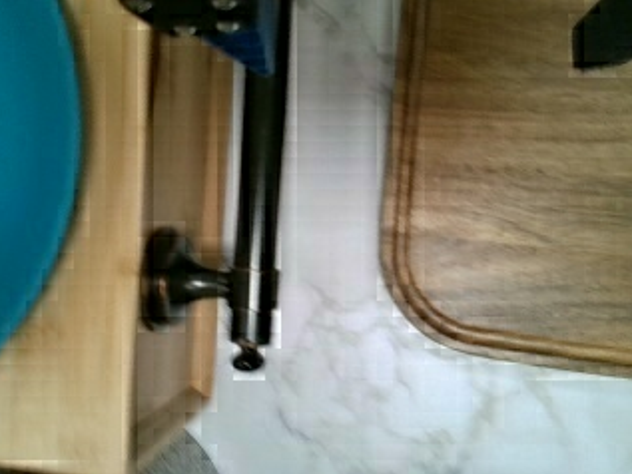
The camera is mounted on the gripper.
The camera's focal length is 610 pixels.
Query: How far is the spot at (228, 112) from where the picture was taken, in inches?
Result: Approximately 14.7in
Query: What depth does the camera see the spot at (605, 112) at, in inches?
Result: Approximately 13.2in
Query: Say whether the spot at (124, 118) sits closer to the lens than the spot at (501, 257) does. Yes or no?
Result: Yes
Query: Say which is more distant from the camera: the spot at (288, 42) or the spot at (529, 309).
Result: The spot at (529, 309)
Query: Depth reading at the spot at (621, 166), in inches?
Result: Approximately 13.2in
